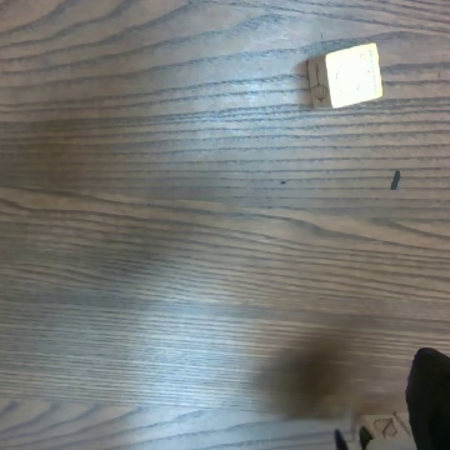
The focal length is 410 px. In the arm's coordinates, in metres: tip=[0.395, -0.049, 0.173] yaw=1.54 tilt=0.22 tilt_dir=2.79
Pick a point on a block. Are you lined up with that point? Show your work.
Block: pixel (344, 73)
Where the gripper would land: (171, 209)
Error right in the picture: about 0.095 m
Error up in the picture: about 0.084 m
Picture right, in the arm's axes = (cos(yaw), sin(yaw)) = (cos(1.54), sin(1.54)) = (0.031, 1.000)
Picture up, in the arm's axes = (-sin(yaw), cos(yaw)) = (-1.000, 0.031)
Move = error right * picture right + error up * picture up = 0.095 * (0.031, 1.000) + 0.084 * (-1.000, 0.031) = (-0.081, 0.098) m
New position = tip + move = (0.395, -0.049) + (-0.081, 0.098) = (0.314, 0.049) m
Length of the move = sqrt((-0.081)^2 + 0.098^2) = 0.127 m
Lined up (within 0.02 m)? 0.127 >= 0.02, so no
